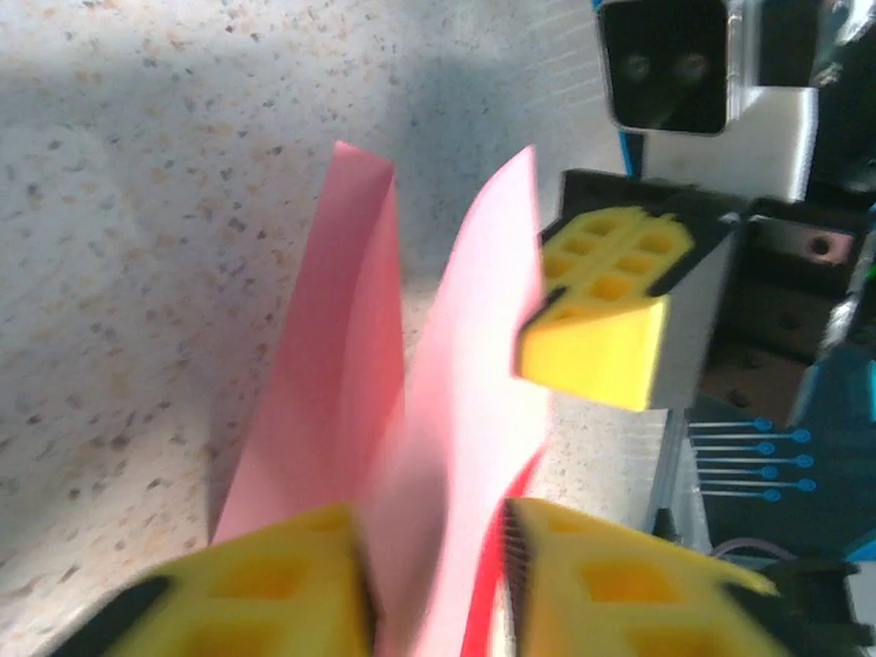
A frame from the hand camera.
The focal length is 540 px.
From the fingertips, how far forward (along the gripper axis) is the pink paper at <330, 400>? Measure in cm. Digits only.
Answer:
6.3
Should you shift left or right to be lined up with the pink paper at <330, 400>?
Answer:
left
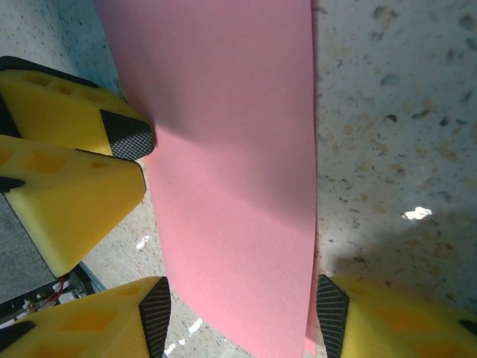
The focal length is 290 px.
From the fingertips, how far forward (along the gripper axis) is the pink sheet at <218, 71>? Measure in cm. Digits only.
Answer:
3.1
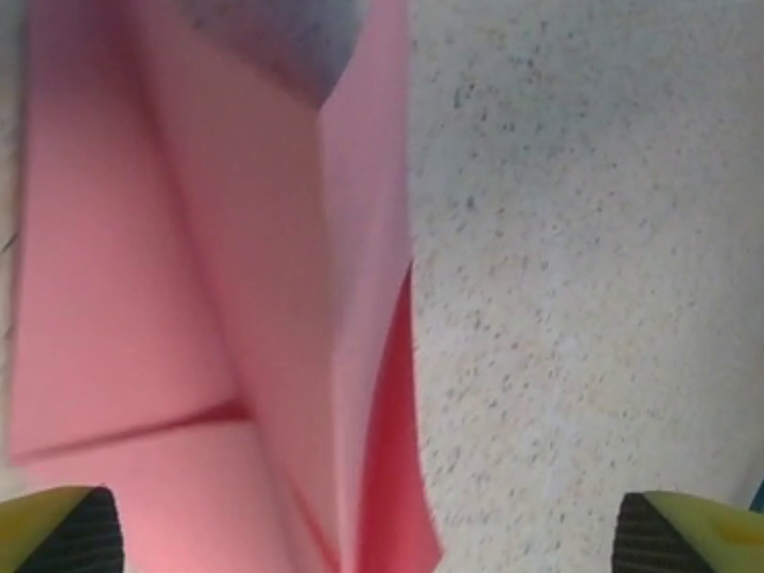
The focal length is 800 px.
From the fingertips, how far forward (along the gripper axis) is the paper at <216, 364>? Measure in cm. Digits only.
Answer:
7.0
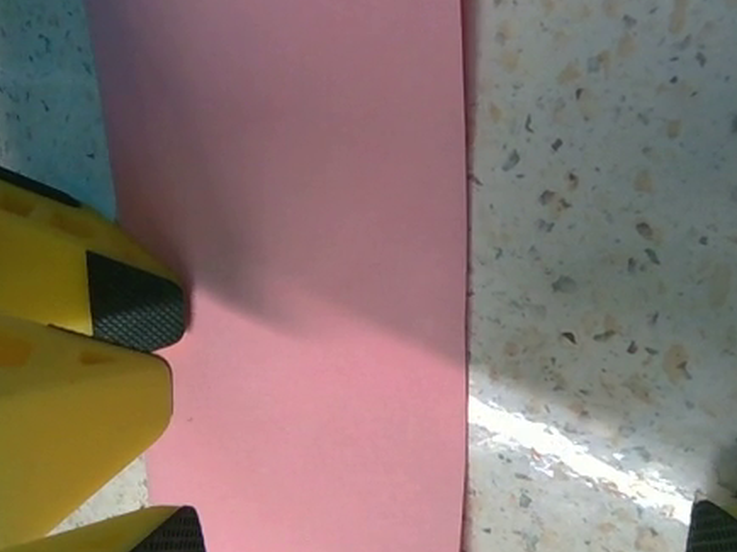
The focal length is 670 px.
From the fingertips, how far forward (along the gripper axis) is the pink sheet at <274, 21>? Measure in cm. Digits only.
Answer:
6.3
